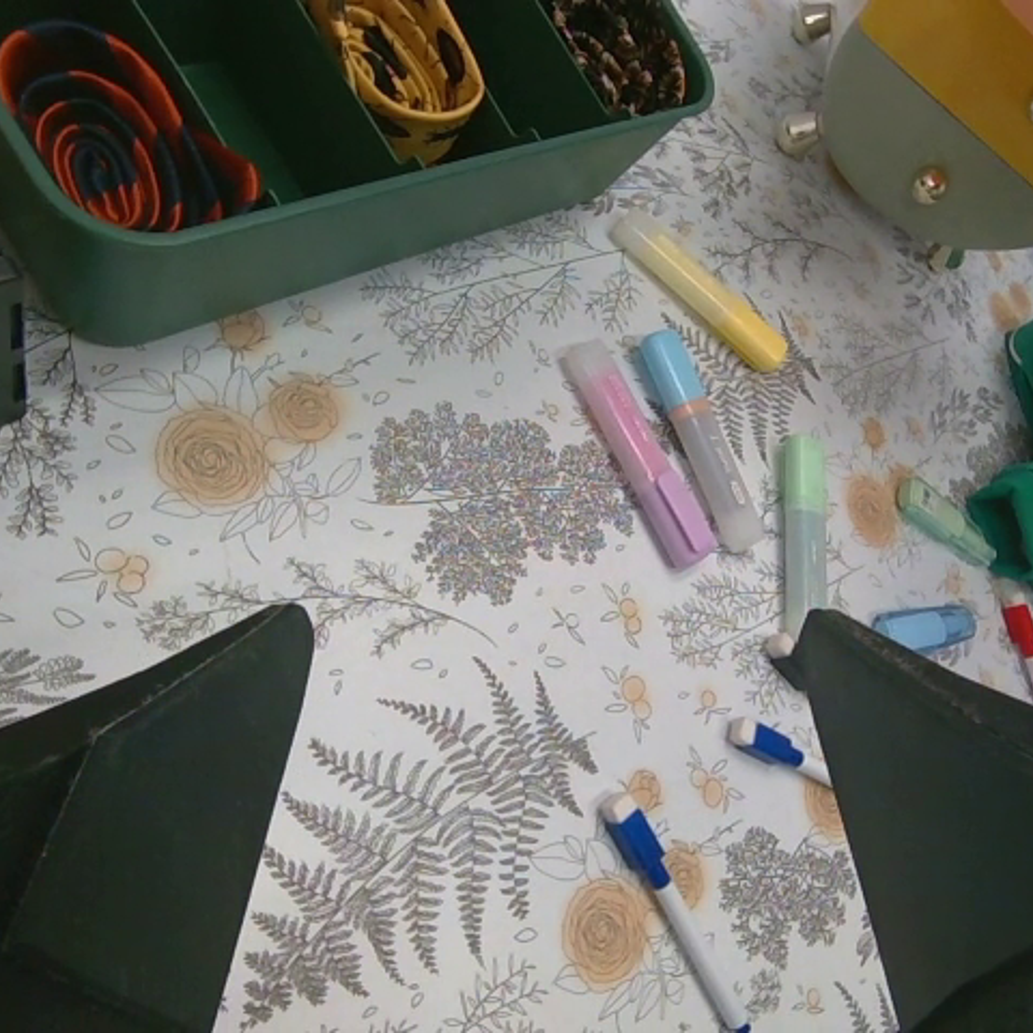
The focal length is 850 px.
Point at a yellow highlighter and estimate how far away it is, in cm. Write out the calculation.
Location: (638, 235)
Edge pixels: (623, 220), (781, 363)
Span in the image = √((781 − 623)² + (363 − 220)²) = 213 px
True span ≈ 11.7 cm
Distance = focal length × true span ÷ span in the image = 850 × 11.7 ÷ 213 = 46.7 cm
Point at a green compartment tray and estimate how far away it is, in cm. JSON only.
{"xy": [250, 74], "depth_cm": 34.3}
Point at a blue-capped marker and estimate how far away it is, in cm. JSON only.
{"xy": [625, 818], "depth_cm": 34.1}
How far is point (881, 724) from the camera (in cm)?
11.4
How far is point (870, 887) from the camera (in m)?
0.119
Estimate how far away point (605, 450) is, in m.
0.407
